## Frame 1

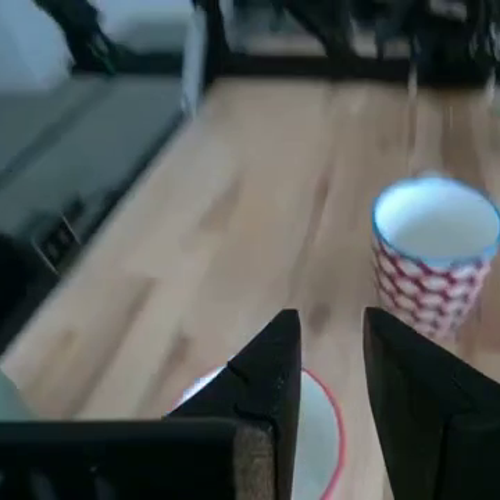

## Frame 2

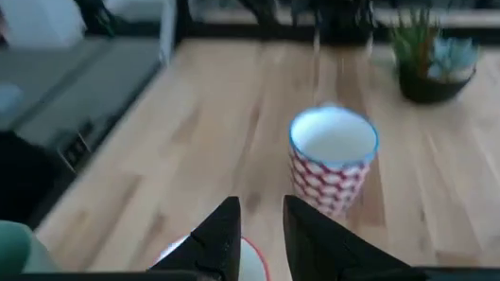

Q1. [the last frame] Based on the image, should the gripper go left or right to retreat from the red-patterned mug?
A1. left

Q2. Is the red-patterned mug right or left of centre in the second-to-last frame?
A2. right

